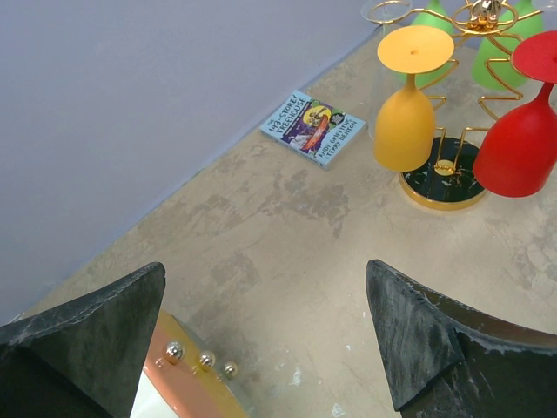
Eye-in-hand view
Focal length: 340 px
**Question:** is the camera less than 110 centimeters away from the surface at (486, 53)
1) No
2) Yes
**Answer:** 2)

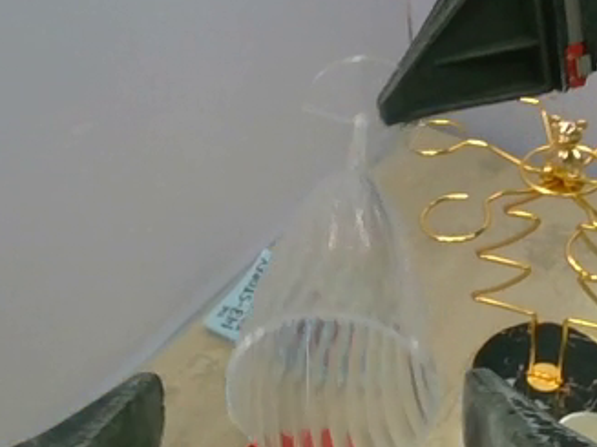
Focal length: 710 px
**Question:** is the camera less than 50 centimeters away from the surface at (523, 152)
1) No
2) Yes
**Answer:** 1)

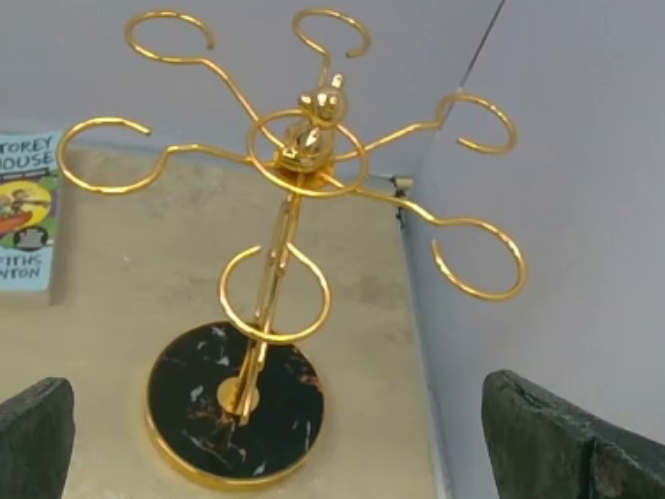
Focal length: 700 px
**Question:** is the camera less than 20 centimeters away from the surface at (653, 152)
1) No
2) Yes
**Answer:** 1)

